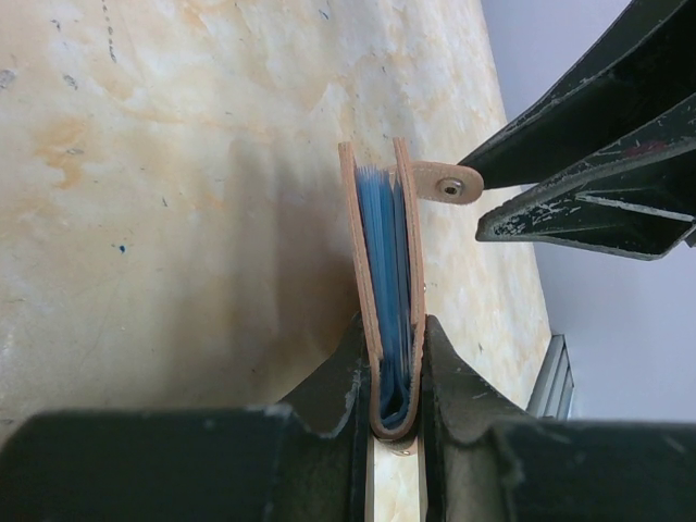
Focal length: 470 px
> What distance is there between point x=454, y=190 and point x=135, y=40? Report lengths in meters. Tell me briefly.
Best guess: 0.102 meters.
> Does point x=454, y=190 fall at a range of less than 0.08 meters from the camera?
Nope
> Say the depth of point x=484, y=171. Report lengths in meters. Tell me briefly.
Estimated at 0.175 meters.
